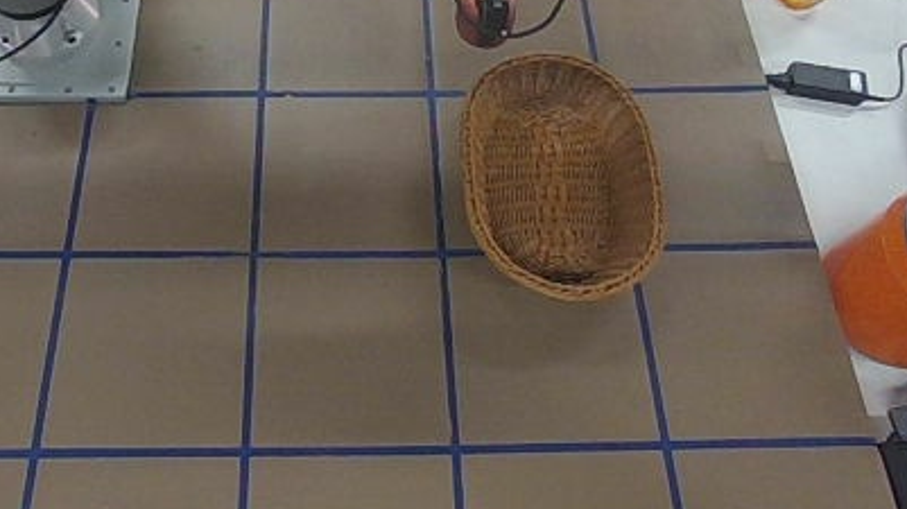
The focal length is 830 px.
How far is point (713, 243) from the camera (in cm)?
105.9
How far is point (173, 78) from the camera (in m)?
1.194
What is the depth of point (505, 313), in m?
1.022
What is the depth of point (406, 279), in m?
1.043
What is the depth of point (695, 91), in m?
1.172
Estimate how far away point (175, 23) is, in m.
1.243
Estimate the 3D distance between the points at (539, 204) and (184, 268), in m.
0.460
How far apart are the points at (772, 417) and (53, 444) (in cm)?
82.3
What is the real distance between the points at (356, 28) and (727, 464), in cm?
73.4
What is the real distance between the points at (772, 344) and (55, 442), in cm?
84.9
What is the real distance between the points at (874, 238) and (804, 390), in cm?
19.6
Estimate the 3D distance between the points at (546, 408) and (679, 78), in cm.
51.5
